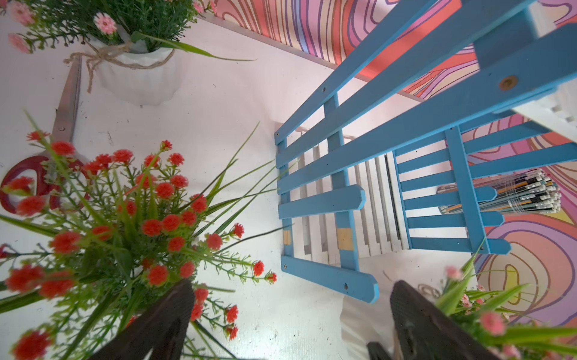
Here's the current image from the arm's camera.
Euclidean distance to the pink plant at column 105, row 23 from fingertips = 0.197 m
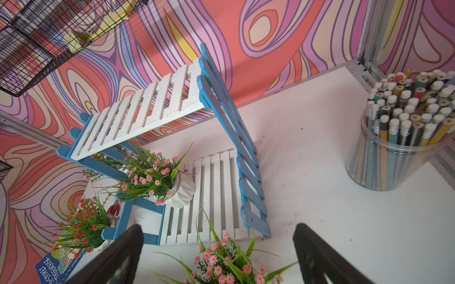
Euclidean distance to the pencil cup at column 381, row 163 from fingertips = 0.277 m
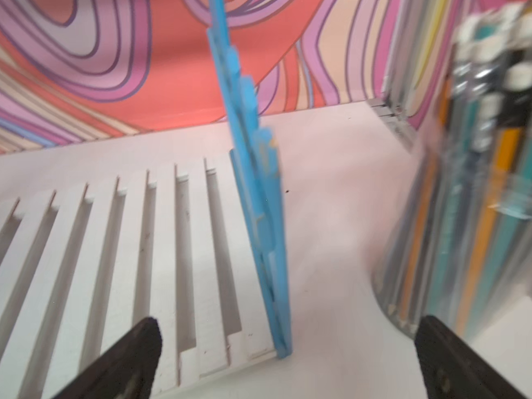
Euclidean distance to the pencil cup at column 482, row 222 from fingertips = 0.094 m
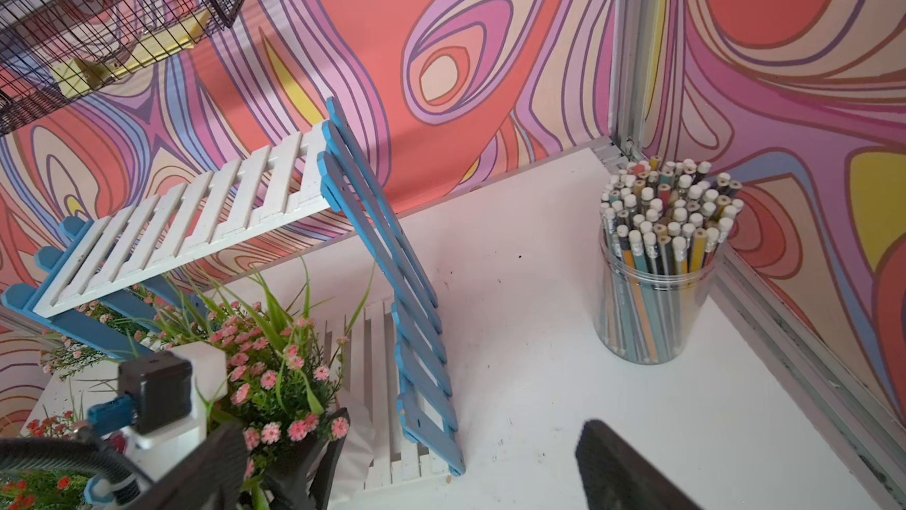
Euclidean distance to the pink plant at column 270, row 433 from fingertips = 0.171 m
